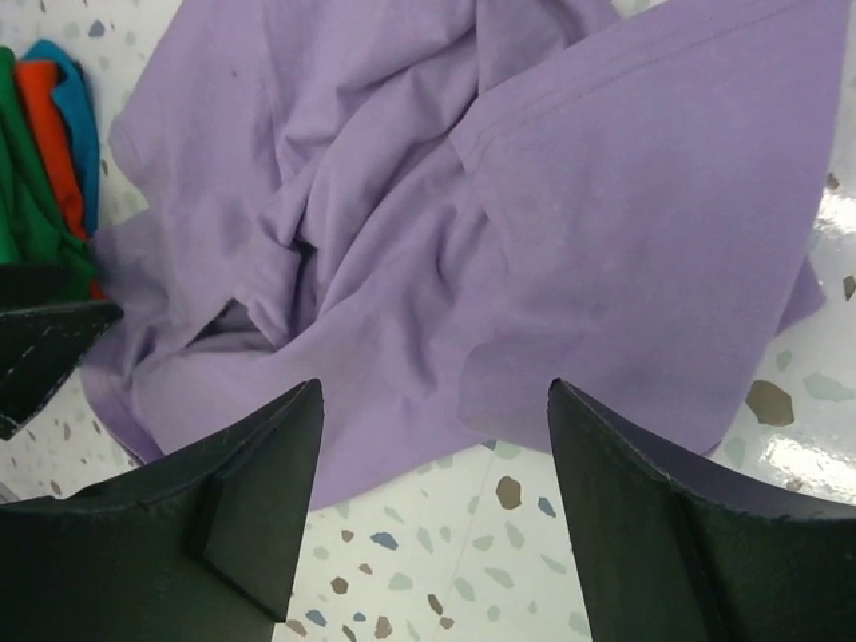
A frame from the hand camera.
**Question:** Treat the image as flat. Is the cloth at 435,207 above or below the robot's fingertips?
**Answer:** Above

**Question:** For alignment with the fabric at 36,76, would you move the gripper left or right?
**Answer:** Left

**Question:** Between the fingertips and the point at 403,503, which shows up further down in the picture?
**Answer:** The point at 403,503

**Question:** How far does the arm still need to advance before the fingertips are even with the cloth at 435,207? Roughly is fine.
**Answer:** 13 centimetres

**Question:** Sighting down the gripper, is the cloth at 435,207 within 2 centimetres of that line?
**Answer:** No

